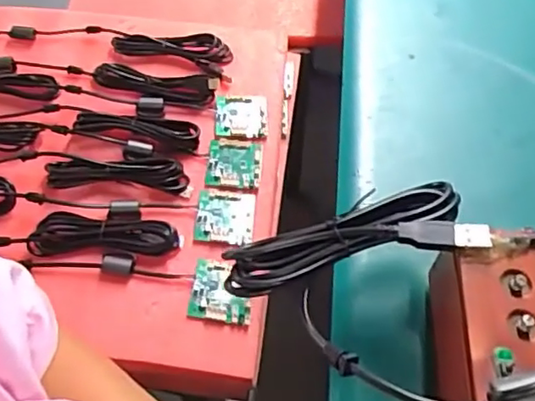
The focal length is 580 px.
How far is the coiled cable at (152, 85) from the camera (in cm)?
70.0
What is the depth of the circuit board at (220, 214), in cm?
61.1
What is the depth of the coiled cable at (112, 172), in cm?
62.9
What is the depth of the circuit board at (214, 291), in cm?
56.2
